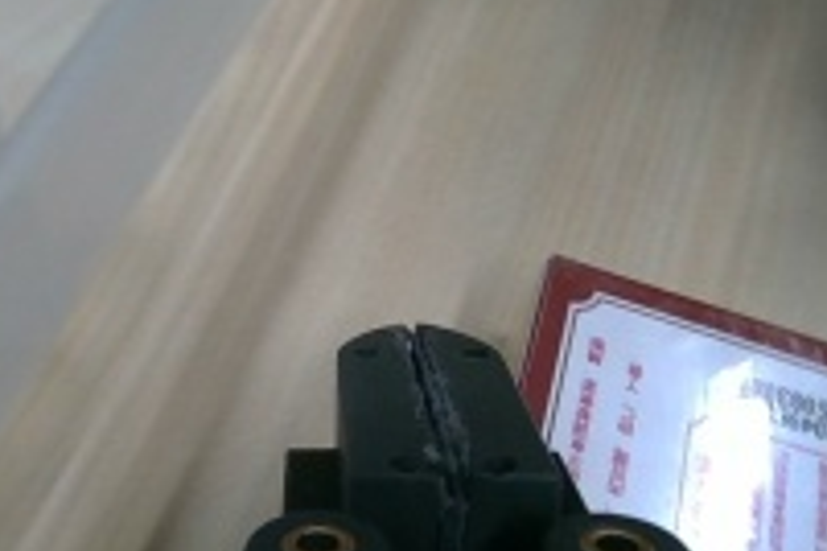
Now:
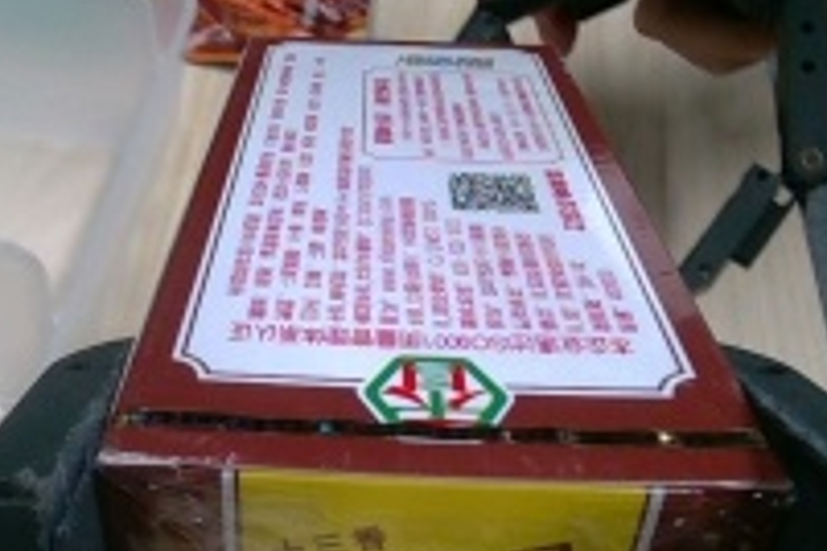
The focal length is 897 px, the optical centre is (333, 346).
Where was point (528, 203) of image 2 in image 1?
moved
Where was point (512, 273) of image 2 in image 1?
moved
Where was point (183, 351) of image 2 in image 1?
moved
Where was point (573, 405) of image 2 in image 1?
moved
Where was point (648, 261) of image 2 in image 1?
moved
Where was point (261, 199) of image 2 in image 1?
moved
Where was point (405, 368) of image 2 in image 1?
out of view
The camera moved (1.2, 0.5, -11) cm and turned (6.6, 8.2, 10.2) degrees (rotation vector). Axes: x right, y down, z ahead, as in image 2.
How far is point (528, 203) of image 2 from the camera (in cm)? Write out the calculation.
Match in image 1: it moved, so can't triangulate
Depth ~ 10.6 cm
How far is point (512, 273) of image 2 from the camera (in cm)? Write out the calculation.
Match in image 1: it moved, so can't triangulate
Depth ~ 9.4 cm
